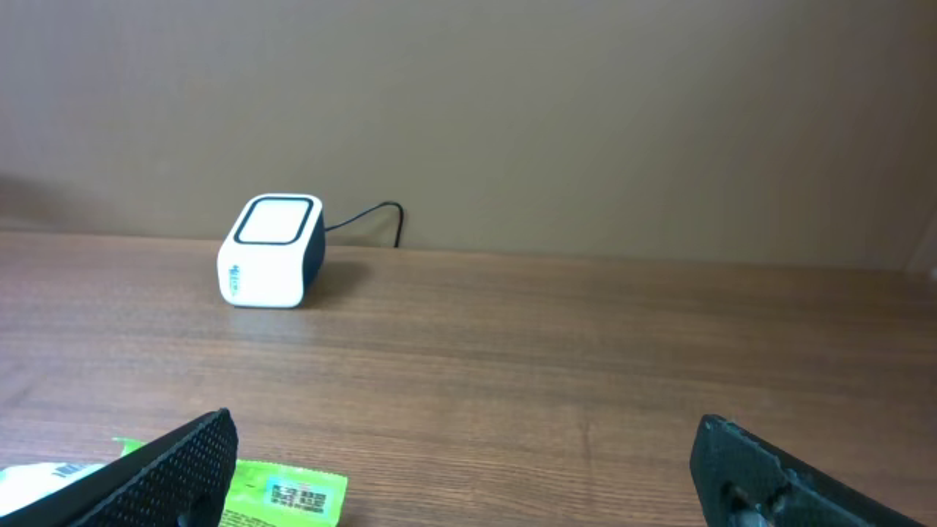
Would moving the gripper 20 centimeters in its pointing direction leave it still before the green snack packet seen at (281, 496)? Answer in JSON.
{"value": false}
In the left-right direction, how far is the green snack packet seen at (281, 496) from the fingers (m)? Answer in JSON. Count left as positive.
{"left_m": 0.104}
